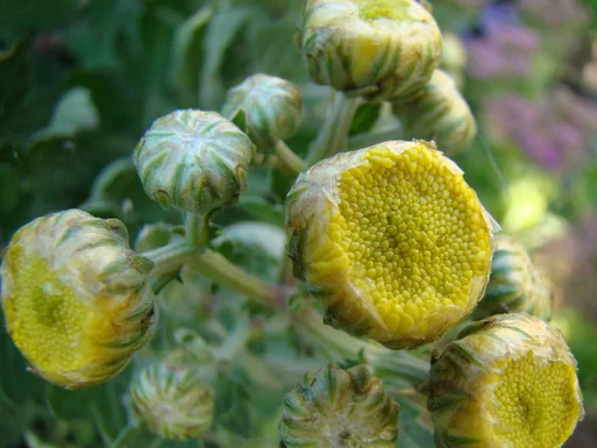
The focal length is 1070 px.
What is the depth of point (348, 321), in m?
0.066
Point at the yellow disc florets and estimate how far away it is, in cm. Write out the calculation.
Pixel: (390, 240)
Edge pixels: (315, 165), (464, 314)
Apparent span = √((464 - 315)² + (314 - 165)²) = 211 px
True span ≈ 1.3 cm
Depth = focal length × true span / apparent span = 1070 × 1.3 / 211 = 6.6 cm
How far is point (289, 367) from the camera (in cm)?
9.2
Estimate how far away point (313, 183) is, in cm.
6.6
